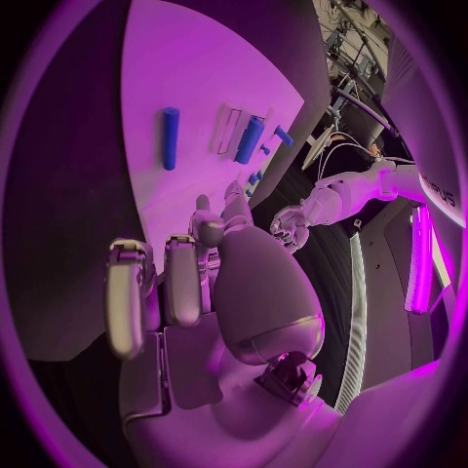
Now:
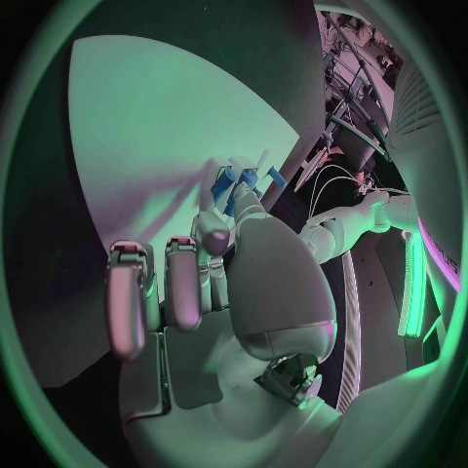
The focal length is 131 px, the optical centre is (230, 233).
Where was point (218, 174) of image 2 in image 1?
[230, 116]
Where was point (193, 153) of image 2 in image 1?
[211, 95]
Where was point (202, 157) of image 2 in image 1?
[218, 100]
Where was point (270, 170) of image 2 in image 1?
[277, 128]
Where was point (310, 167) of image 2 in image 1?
[318, 144]
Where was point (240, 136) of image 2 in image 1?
[249, 88]
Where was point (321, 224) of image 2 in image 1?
[328, 186]
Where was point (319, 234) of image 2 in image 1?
[326, 194]
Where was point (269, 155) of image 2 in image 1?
[275, 114]
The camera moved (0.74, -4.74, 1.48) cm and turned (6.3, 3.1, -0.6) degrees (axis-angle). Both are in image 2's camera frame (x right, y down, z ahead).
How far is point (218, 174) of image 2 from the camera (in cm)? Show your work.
In image 1: (230, 116)
Lens distortion: too large to triangulate
Estimated depth ≈ 13.0 cm
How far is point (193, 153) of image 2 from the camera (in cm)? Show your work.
In image 1: (211, 95)
Lens distortion: too large to triangulate
Estimated depth ≈ 10.3 cm
